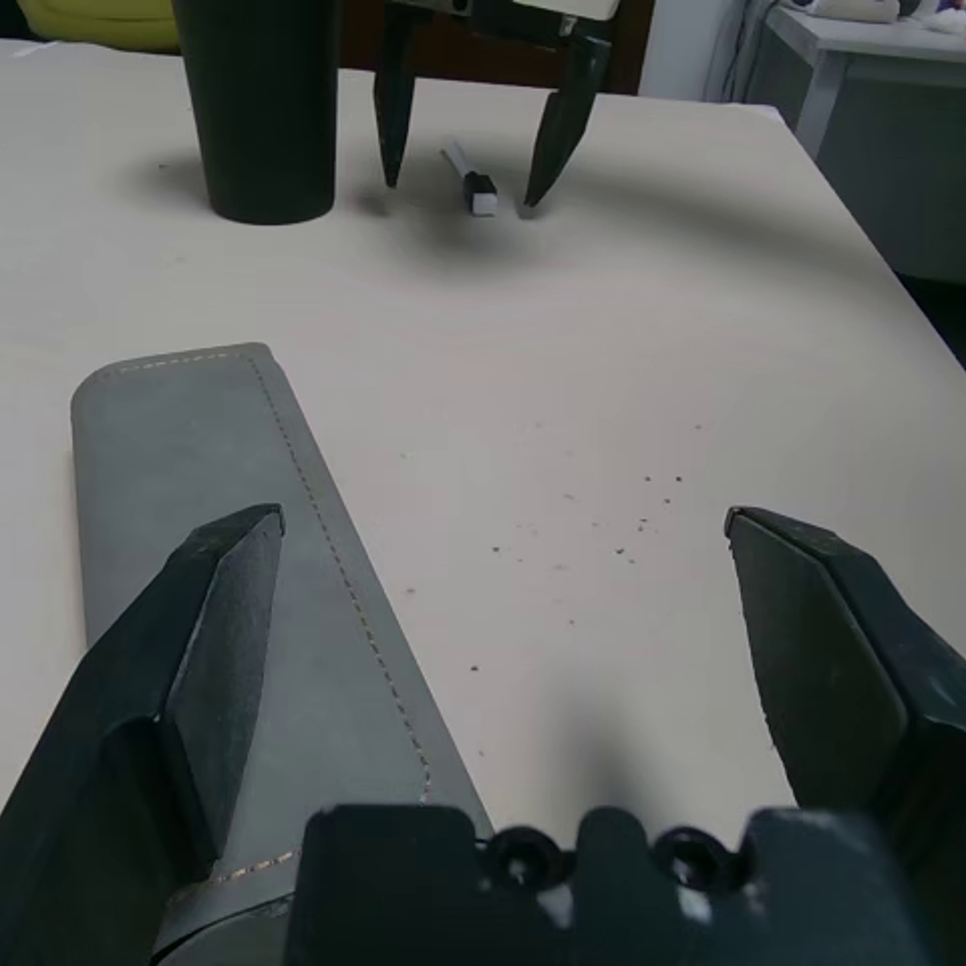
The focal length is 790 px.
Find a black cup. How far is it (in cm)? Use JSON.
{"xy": [258, 55], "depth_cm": 32.0}
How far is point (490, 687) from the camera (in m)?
0.168
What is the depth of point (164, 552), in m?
0.159
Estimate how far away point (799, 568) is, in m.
0.100
